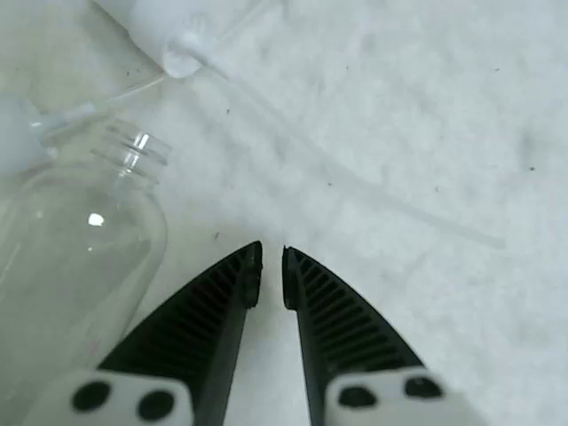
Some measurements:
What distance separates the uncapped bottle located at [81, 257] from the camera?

13.5 cm

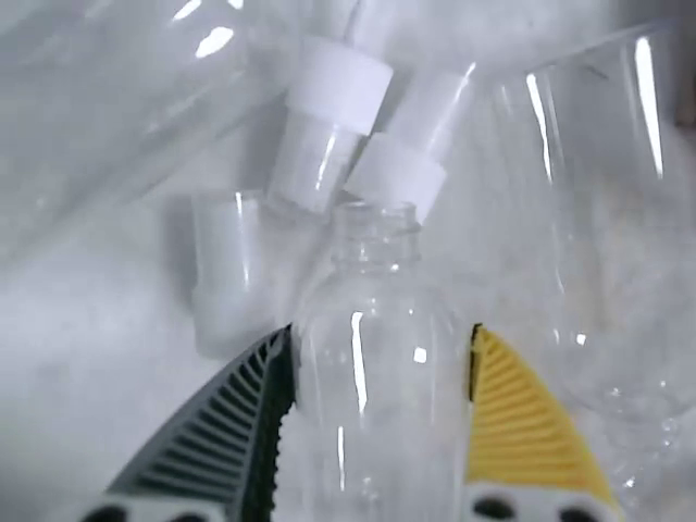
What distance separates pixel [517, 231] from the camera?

15.5 cm

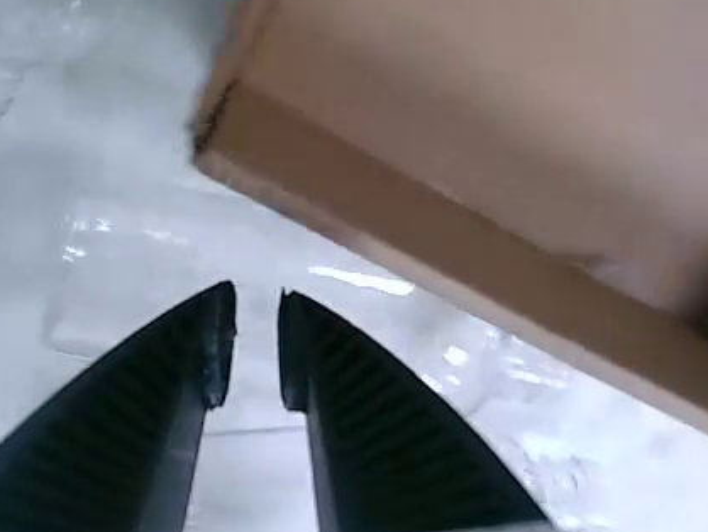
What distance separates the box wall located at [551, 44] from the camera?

17.0 cm

